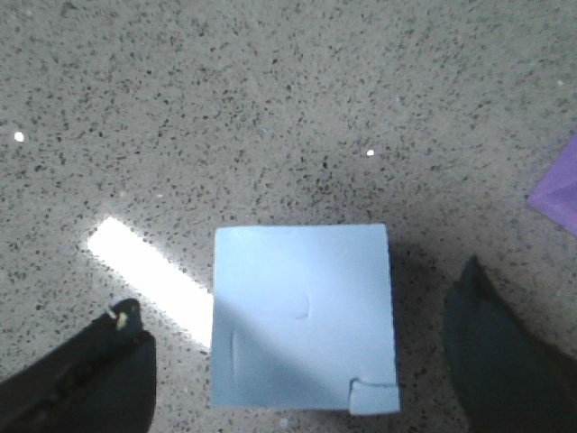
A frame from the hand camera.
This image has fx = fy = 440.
Prompt: What's the distance from the claw tips to the blue block? I need it in centimeters.
Response: 3.6 cm

